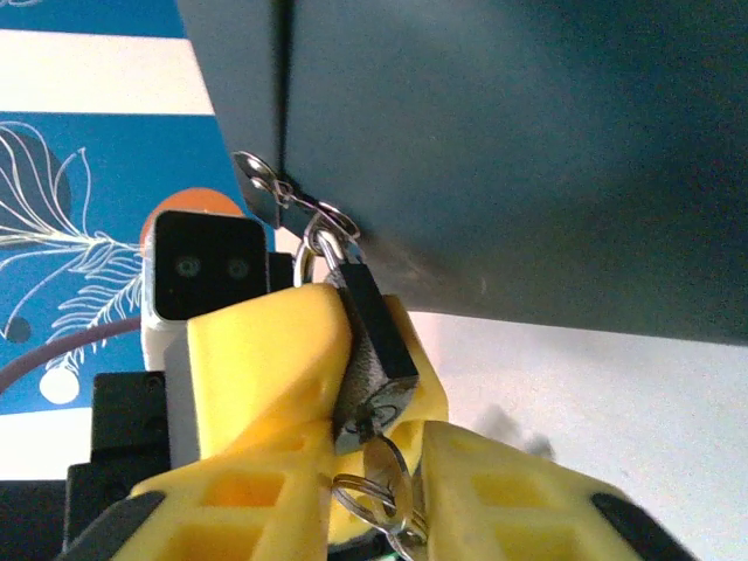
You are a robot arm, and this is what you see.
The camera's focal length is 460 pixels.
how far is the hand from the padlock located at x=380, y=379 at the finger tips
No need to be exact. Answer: about 2 cm
